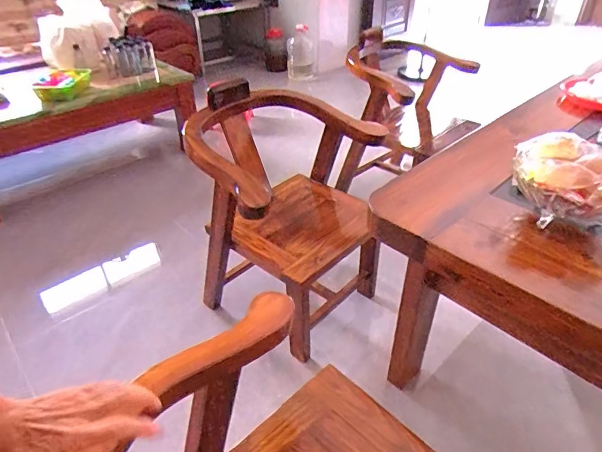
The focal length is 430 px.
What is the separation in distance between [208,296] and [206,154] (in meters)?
0.663

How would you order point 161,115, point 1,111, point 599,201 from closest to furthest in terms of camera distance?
point 599,201, point 1,111, point 161,115

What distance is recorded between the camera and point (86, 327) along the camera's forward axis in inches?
64.76

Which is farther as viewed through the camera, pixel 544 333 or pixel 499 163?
pixel 499 163

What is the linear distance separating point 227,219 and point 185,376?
0.800 m

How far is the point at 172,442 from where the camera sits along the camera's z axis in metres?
1.139

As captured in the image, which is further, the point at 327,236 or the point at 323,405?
the point at 327,236

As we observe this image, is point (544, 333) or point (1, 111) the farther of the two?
point (1, 111)

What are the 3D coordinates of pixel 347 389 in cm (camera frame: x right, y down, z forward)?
(10.0, 35.4, 92.9)

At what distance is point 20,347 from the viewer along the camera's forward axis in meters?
1.561

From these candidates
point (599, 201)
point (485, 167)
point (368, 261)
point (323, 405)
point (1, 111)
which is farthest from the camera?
point (1, 111)

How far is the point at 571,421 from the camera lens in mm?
1261

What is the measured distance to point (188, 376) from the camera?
0.635m

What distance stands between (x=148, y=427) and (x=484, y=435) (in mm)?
1164

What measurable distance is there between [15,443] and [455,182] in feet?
3.007

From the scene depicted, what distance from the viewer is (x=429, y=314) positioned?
123.7 centimetres

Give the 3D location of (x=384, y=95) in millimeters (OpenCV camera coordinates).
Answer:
(381, -598, 1957)

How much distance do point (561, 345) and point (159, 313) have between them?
1.356 metres

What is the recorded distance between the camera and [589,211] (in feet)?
2.512

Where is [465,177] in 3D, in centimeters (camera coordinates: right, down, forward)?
(39.4, -11.6, 102.4)

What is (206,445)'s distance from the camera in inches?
29.73

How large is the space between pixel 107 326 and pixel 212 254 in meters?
0.526

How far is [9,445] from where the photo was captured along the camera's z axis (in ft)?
1.276
